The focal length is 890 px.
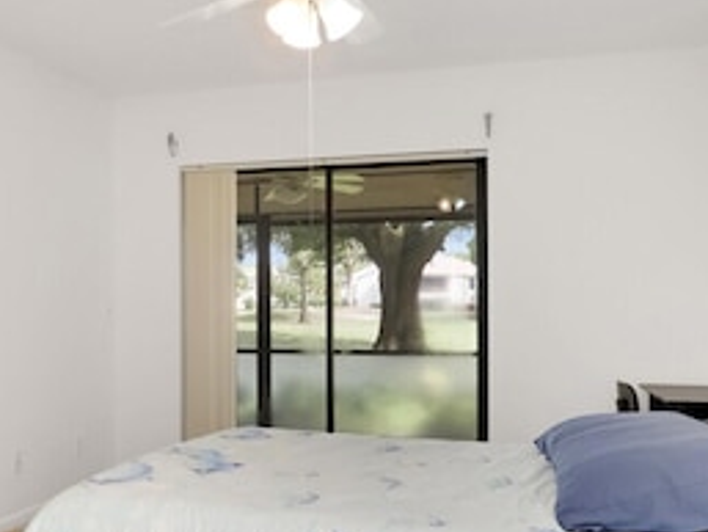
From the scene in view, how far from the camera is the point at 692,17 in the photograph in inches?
178

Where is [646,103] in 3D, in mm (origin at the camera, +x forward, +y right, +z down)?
(5107, 1538, -882)

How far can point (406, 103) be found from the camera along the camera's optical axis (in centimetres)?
531

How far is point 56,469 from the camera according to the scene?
193 inches

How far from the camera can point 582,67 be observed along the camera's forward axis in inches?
203

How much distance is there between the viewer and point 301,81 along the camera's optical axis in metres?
5.42

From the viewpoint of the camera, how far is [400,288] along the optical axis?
5.67m

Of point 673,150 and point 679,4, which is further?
point 673,150

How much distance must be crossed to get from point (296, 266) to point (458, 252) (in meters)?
1.02

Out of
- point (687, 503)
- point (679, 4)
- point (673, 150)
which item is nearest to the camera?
point (687, 503)

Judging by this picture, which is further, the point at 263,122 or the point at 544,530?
the point at 263,122

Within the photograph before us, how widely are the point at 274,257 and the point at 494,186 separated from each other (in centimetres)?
147

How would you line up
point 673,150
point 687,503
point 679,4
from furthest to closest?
point 673,150 → point 679,4 → point 687,503

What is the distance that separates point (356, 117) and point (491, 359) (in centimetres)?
161

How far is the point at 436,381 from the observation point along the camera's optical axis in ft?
18.4

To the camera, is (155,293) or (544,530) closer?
(544,530)

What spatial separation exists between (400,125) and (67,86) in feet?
6.53

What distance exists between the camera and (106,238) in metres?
5.58

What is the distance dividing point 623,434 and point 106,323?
3.70 metres

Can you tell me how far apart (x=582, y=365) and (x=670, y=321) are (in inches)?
19.7

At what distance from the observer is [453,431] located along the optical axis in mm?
5589

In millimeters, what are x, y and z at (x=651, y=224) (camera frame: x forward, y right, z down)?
(5103, 1561, -226)

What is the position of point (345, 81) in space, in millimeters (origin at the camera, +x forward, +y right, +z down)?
(5390, -70, -1113)
